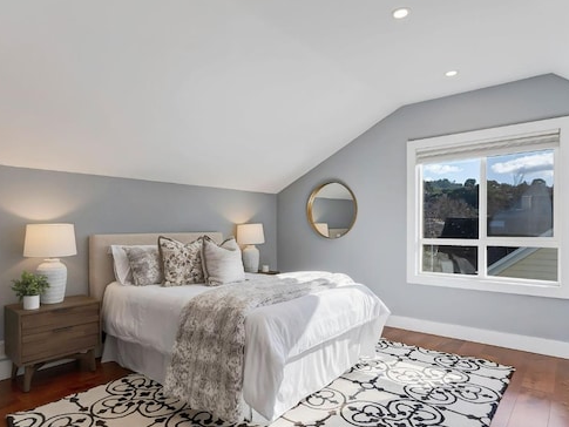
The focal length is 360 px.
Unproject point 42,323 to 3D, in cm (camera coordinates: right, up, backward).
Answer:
(-180, -82, -260)

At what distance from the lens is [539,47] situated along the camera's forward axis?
301 cm

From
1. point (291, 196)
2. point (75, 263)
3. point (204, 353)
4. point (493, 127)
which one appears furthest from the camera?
point (291, 196)

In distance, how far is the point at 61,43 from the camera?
2250 mm

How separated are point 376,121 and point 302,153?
3.23ft

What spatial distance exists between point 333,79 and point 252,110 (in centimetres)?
83

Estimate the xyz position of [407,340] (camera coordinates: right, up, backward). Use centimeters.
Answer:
(130, -135, -381)

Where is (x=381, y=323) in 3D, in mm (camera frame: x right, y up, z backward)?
(853, -968, -3169)

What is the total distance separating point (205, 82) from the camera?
2.99 m

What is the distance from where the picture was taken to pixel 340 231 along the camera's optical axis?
487 cm

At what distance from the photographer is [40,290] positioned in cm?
268

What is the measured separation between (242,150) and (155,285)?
1819mm

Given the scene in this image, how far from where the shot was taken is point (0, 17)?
1.97m

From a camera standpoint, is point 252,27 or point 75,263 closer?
point 252,27

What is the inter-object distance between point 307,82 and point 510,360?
3158mm

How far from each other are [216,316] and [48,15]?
2.01m

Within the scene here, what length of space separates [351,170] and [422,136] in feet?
3.12

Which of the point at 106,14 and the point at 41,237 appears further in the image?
the point at 41,237

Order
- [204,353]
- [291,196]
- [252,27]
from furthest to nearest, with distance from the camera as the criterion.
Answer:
[291,196], [252,27], [204,353]

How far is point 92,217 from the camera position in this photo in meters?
3.36

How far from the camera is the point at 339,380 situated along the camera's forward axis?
2774mm

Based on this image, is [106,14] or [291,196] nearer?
[106,14]

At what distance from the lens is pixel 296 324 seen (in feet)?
7.40
